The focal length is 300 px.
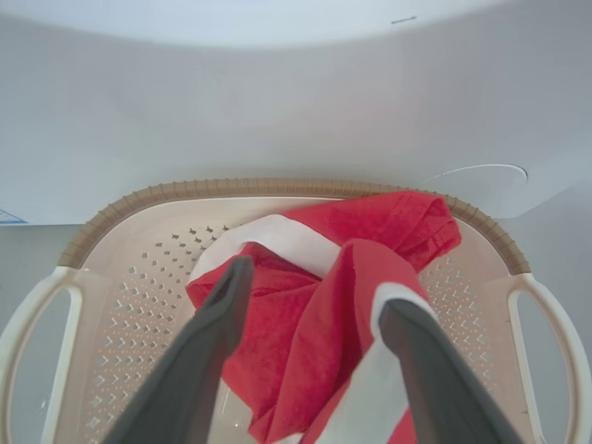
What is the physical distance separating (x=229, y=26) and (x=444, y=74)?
3.85 inches

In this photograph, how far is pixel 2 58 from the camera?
0.123m

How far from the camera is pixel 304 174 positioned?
8.44 inches

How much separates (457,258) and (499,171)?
0.267 ft

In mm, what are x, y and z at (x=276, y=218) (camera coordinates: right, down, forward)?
(-12, -2, 200)

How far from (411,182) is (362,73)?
0.407ft

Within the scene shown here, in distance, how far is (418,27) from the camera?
114mm

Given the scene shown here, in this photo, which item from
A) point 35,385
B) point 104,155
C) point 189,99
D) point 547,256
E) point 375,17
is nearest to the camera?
point 375,17

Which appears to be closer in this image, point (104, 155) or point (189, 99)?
point (189, 99)

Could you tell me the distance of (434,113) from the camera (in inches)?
6.24

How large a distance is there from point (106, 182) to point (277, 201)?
12.2 cm

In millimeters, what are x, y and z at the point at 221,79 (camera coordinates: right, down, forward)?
(-34, -65, 136)

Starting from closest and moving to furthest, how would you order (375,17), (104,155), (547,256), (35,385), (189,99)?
1. (375,17)
2. (189,99)
3. (104,155)
4. (35,385)
5. (547,256)

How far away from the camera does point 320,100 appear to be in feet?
0.484

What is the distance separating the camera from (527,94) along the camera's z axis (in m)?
0.145

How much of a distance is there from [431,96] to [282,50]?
0.079 m

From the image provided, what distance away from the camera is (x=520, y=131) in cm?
17.5

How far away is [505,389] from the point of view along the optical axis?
168mm

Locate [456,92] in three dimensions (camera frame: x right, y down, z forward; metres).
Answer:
(0.081, -0.066, 0.143)

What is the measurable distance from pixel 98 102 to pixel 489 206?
32.7cm

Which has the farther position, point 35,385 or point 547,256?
point 547,256

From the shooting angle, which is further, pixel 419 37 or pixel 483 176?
pixel 483 176

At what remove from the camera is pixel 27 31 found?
0.387ft
